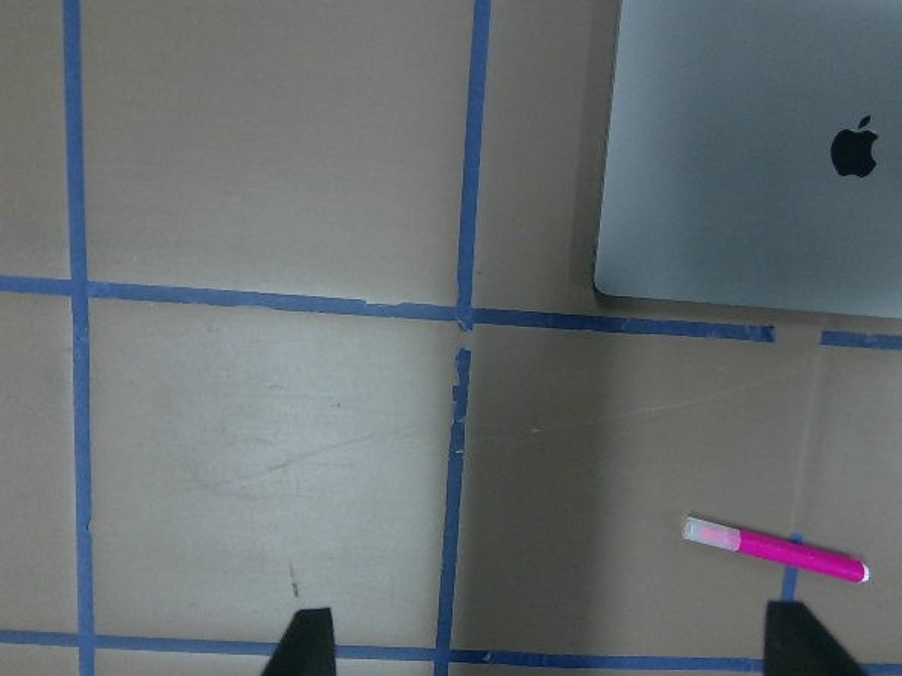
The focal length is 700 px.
For the fingertips to be even with the pen @ x=706, y=532, the arm must advance 31.3 cm.
In the left-right direction, the pen @ x=706, y=532 is displaced from the claw by 13.3 cm to the right.
